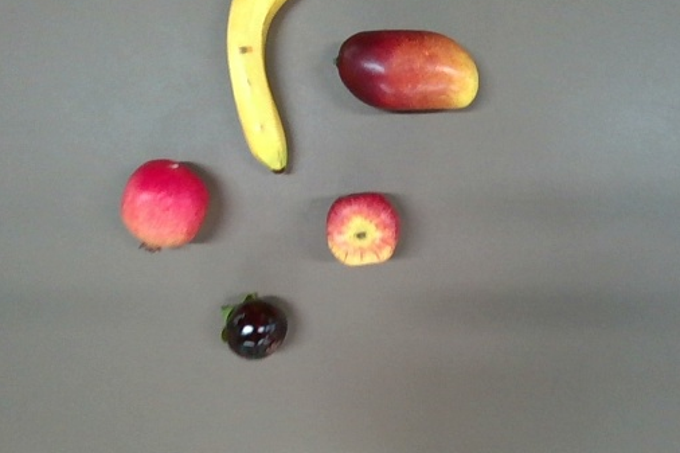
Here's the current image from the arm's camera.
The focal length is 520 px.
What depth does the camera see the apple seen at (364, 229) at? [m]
approximately 0.450 meters
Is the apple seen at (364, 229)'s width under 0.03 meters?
no
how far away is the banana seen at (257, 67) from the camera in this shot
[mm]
approximately 448 millimeters
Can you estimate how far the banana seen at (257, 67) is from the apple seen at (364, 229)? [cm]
approximately 16.8 centimeters
